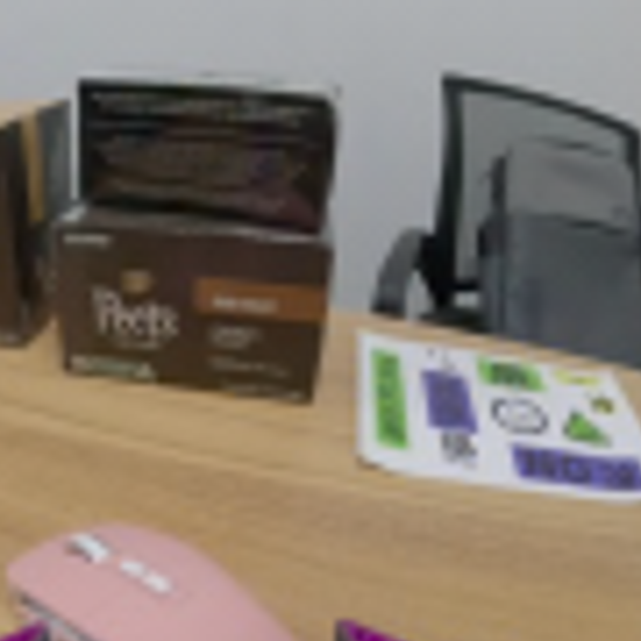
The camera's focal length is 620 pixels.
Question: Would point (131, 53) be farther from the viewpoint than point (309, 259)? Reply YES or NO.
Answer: YES

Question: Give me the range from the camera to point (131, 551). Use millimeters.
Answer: 200 millimetres or so.

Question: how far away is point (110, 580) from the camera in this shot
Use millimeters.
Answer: Its depth is about 181 millimetres.

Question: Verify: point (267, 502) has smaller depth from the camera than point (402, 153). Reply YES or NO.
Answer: YES

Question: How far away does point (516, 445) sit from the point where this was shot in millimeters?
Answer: The depth is 349 millimetres.

